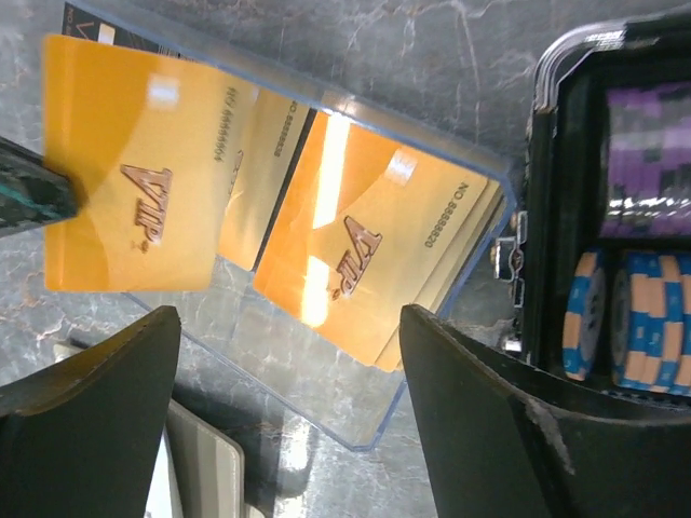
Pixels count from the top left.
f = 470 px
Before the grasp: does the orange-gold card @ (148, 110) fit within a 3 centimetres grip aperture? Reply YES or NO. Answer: NO.
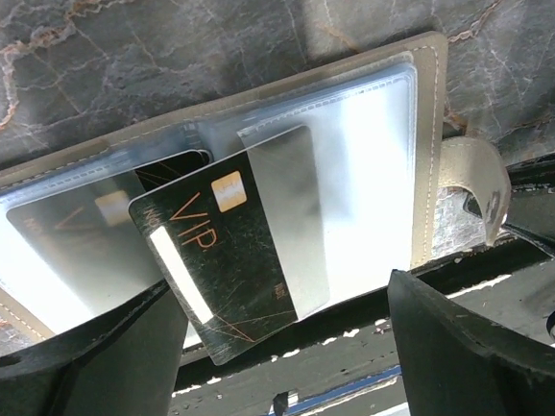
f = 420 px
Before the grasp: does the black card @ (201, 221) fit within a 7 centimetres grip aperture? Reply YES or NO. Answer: YES.
